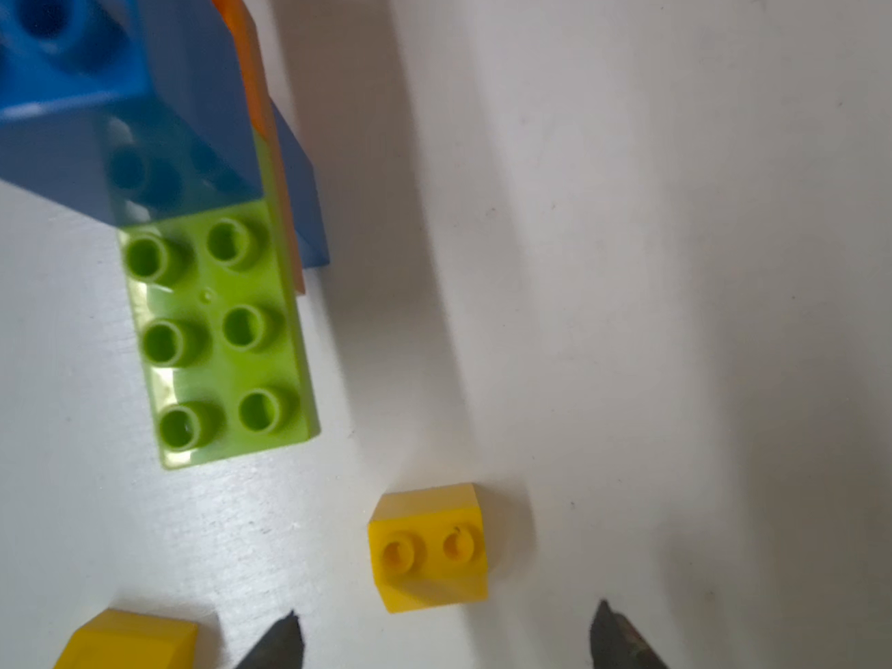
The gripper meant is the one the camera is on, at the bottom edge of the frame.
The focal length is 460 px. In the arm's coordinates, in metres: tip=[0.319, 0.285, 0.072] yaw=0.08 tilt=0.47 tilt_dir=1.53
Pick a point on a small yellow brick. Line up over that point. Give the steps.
Small yellow brick: pixel (432, 548)
Going straight down, the gripper lands at: (429, 583)
Gap right in the image ≈ 0.000 m
Gap up in the image ≈ 0.010 m
Image right, in the arm's axes = (cos(yaw), sin(yaw)) = (cos(0.08), sin(0.08)) = (0.997, 0.080)
Image up, in the arm's axes = (-sin(yaw), cos(yaw)) = (-0.080, 0.997)
Move = gap right × image right + gap up × image up = 0.000 × (0.997, 0.080) + 0.010 × (-0.080, 0.997) = (-0.001, 0.010) m
New position = tip + move = (0.319, 0.285) + (-0.001, 0.010) = (0.318, 0.295) m
Distance to move = √((-0.001)² + 0.010²) = 0.010 m
Already lined up (within 0.02 m)? 0.010 < 0.02, so yes
